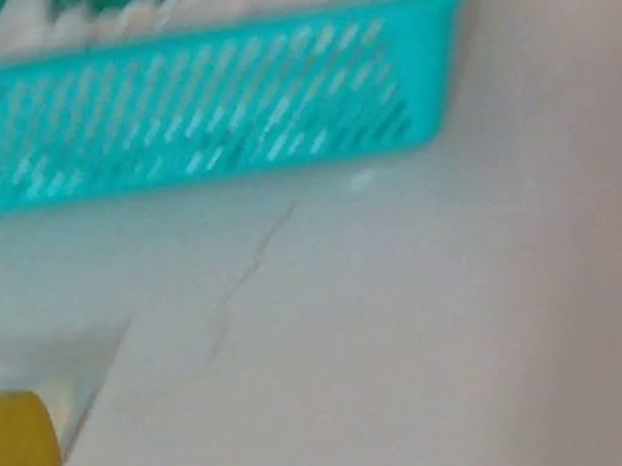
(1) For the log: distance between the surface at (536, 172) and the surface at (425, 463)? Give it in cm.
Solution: 15.0 centimetres
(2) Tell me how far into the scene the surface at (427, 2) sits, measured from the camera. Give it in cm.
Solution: 29.1 centimetres
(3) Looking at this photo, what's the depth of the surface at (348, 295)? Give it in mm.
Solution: 339 millimetres
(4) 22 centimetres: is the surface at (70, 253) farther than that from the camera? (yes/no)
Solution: yes
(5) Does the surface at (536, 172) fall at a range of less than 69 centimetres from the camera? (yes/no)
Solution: yes
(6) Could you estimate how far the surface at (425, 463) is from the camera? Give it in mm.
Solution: 277 millimetres
